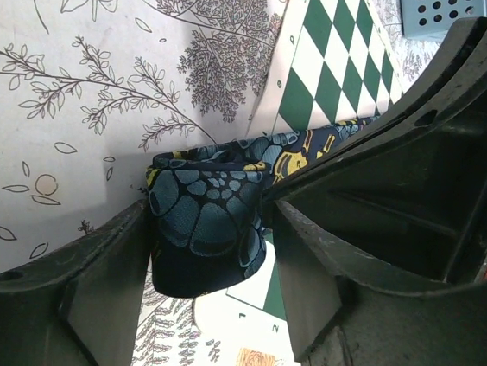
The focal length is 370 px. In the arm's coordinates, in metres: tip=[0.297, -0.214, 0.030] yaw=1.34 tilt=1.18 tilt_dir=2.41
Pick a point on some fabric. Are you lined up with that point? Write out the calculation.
Fabric: pixel (210, 180)
Where the gripper would land if it went straight down: (207, 209)
Offset right in the image ≈ -0.014 m
Offset up in the image ≈ 0.011 m
Image right, in the arm's axes = (cos(yaw), sin(yaw)) = (cos(1.34), sin(1.34)) = (0.229, 0.973)
Image up, in the arm's axes = (-sin(yaw), cos(yaw)) = (-0.973, 0.229)
Move = offset right × image right + offset up × image up = -0.014 × (0.229, 0.973) + 0.011 × (-0.973, 0.229) = (-0.014, -0.011) m
New position = tip + move = (0.297, -0.214) + (-0.014, -0.011) = (0.283, -0.225) m
Length of the move = √((-0.014)² + (-0.011)²) = 0.018 m
Lined up (within 0.02 m)? 0.018 < 0.02, so yes
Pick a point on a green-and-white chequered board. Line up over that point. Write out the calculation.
Green-and-white chequered board: pixel (332, 85)
Where the gripper would land if it went straight down: (207, 209)
Offset right in the image ≈ 0.165 m
Offset up in the image ≈ 0.090 m
Image right, in the arm's axes = (cos(yaw), sin(yaw)) = (cos(1.34), sin(1.34)) = (0.229, 0.973)
Image up, in the arm's axes = (-sin(yaw), cos(yaw)) = (-0.973, 0.229)
Move = offset right × image right + offset up × image up = 0.165 × (0.229, 0.973) + 0.090 × (-0.973, 0.229) = (-0.050, 0.181) m
New position = tip + move = (0.297, -0.214) + (-0.050, 0.181) = (0.247, -0.033) m
Length of the move = √((-0.050)² + 0.181²) = 0.188 m
Lined up to begin with (within 0.02 m)? 0.188 ≥ 0.02, so no
